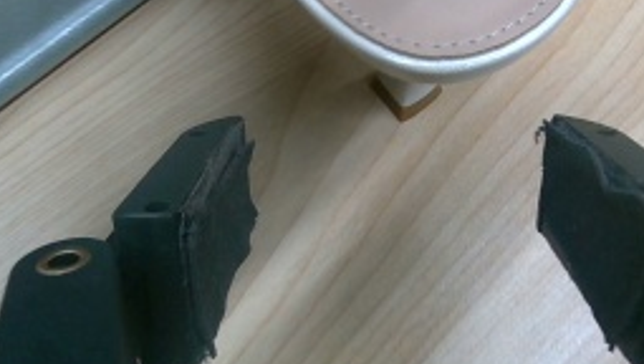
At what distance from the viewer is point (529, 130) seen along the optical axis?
6.25 inches

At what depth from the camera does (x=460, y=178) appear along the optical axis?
0.510 feet

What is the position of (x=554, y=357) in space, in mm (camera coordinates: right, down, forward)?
(62, 47, 142)

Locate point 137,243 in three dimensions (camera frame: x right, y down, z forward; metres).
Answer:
(-0.025, 0.009, 0.078)

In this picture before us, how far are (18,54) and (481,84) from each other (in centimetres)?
13.4

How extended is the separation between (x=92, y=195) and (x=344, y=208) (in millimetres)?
70

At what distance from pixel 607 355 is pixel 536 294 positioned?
0.024m

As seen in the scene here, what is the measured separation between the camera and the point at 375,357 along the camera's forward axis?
144mm

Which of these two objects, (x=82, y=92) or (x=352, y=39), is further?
(x=82, y=92)

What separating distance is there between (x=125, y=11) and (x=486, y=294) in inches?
5.26

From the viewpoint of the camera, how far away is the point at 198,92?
6.47 inches

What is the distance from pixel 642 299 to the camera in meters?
0.076

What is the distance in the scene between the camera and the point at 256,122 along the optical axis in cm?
16.1

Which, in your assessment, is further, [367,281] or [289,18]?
[289,18]

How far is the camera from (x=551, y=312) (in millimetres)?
145

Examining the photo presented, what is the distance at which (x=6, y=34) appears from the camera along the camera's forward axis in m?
0.165

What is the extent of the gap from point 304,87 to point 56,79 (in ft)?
0.239

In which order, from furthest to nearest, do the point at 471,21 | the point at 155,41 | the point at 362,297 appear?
the point at 155,41 > the point at 362,297 > the point at 471,21

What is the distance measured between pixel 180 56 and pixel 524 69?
0.104 meters

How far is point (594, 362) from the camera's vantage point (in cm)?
14.2

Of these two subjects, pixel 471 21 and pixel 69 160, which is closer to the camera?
pixel 471 21

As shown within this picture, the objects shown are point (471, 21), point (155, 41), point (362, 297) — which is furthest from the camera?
point (155, 41)

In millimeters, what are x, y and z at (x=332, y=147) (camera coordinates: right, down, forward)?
(3, -10, 159)
